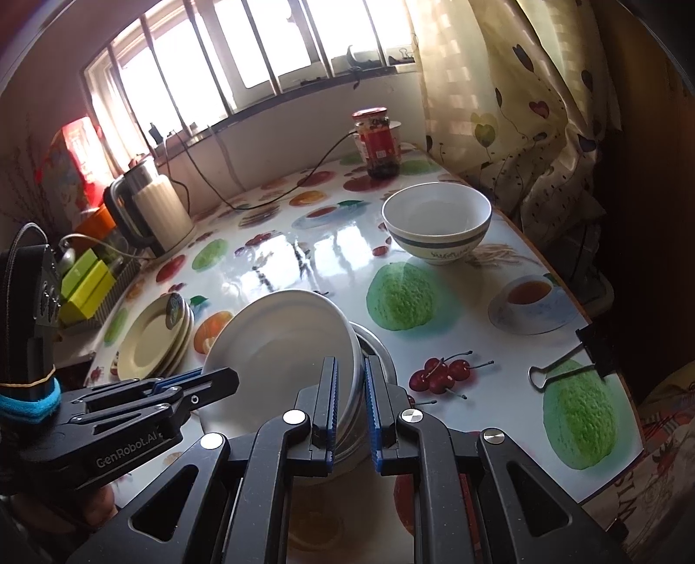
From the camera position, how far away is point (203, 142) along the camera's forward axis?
567 mm

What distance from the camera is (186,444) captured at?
19.5 cm

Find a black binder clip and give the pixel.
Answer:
(577, 360)

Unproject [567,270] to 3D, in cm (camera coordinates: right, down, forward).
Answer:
(53.4, -5.9, 48.2)

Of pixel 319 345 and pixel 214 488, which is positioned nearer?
pixel 214 488

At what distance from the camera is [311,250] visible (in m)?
0.356

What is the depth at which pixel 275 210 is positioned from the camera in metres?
0.501

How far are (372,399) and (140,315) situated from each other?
1.317 ft

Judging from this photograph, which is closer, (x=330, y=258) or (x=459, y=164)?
(x=330, y=258)

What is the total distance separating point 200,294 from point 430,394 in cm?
34.7

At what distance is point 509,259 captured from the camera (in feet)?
0.805

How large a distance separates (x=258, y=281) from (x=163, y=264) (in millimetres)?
355

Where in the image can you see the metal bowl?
(385,354)

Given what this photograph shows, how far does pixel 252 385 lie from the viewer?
16.2cm

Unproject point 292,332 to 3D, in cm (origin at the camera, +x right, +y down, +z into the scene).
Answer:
(-3.5, 2.4, 16.9)

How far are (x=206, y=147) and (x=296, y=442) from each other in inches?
30.42

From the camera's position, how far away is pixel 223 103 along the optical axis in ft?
1.674

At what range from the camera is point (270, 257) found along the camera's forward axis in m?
0.375

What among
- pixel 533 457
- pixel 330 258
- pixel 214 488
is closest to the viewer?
pixel 214 488
